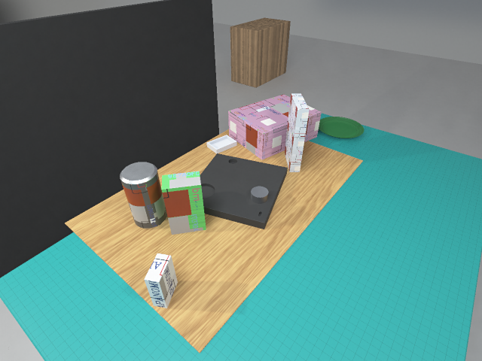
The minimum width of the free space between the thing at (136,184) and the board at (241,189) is 0.032 m.
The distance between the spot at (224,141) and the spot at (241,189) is 0.236 m.
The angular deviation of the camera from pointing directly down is 52°.
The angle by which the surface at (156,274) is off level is 1°.
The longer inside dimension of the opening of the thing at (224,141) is 0.062 m.
